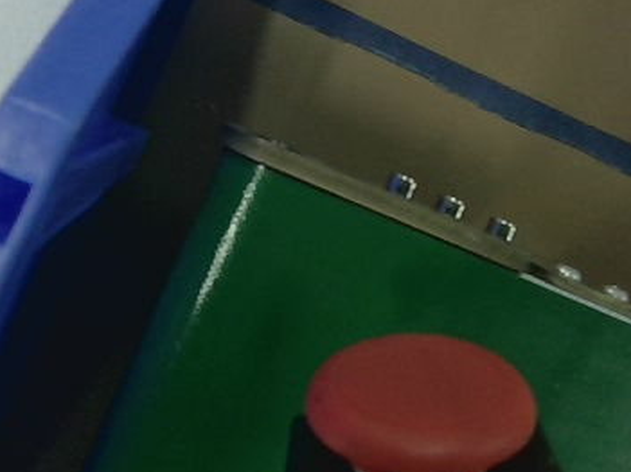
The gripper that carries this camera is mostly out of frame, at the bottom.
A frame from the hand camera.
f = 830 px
The arm's lateral step to align the jaws with the red button is 0.1cm to the right.
